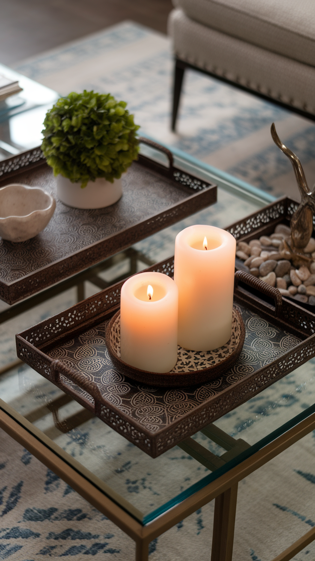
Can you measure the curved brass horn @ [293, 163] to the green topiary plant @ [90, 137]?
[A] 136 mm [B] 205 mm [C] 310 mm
C
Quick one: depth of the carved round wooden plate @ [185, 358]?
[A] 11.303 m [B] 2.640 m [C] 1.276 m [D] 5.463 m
C
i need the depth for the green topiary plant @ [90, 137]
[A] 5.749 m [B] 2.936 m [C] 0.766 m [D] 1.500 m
D
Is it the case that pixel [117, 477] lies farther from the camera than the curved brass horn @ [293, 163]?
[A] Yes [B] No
B
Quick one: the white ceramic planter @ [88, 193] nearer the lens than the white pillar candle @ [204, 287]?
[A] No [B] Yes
A
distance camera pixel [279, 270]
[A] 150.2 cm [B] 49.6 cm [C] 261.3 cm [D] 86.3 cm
A
